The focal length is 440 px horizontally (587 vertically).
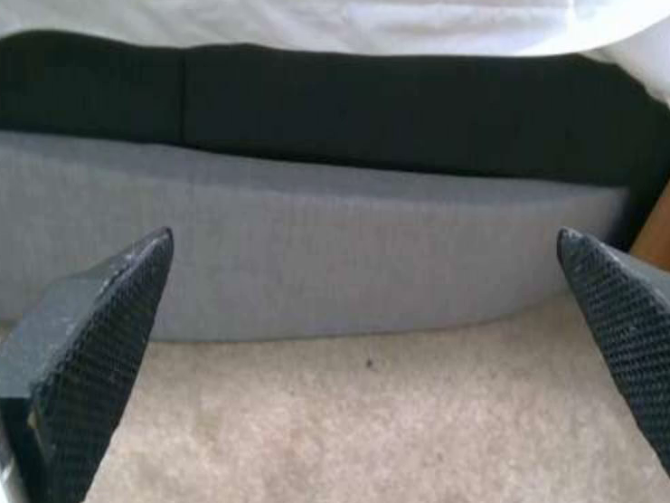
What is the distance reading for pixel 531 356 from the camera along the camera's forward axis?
65.8cm

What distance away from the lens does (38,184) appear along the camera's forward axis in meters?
0.395

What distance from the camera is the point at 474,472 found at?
1.673 feet

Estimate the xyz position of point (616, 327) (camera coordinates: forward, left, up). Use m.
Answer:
(0.101, -0.064, -0.013)

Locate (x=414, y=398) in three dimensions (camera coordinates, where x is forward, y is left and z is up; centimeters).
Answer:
(54.9, -9.8, -13.6)

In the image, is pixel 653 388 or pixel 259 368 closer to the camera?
pixel 653 388

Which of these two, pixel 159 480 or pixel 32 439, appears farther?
pixel 159 480

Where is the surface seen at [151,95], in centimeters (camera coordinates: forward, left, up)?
(38.9, 16.6, 10.5)

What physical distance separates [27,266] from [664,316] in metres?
0.512

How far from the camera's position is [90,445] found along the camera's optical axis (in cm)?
8.5

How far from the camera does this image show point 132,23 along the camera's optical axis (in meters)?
0.325

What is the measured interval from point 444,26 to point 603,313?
31.6 cm

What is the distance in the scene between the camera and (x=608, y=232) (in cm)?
67.9

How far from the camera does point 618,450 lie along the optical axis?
1.967 ft

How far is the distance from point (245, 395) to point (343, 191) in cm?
20.1

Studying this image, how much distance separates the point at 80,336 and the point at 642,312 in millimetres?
112

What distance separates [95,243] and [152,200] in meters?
0.071

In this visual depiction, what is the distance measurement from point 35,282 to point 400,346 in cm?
43.0

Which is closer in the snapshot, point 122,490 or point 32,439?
point 32,439

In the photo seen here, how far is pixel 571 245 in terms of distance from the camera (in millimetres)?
116

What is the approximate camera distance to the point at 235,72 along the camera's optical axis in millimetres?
389
